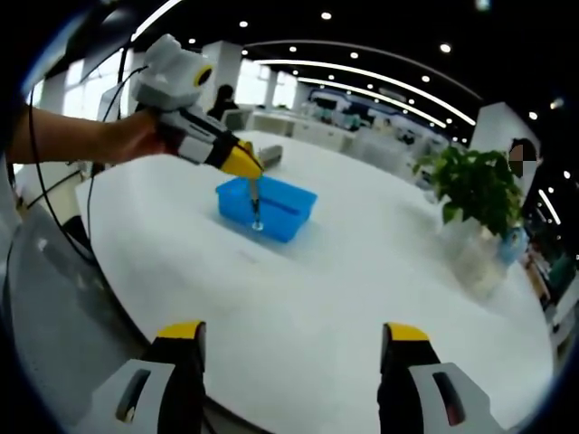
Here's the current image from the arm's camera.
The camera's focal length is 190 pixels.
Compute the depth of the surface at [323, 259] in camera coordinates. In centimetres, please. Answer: 31.4 centimetres
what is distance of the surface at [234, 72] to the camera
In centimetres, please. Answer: 269.3 centimetres
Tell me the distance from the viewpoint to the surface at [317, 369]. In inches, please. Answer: 6.6 inches
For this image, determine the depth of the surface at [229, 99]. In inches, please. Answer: 61.5 inches
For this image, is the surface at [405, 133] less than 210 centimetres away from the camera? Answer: no
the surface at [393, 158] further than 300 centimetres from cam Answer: no
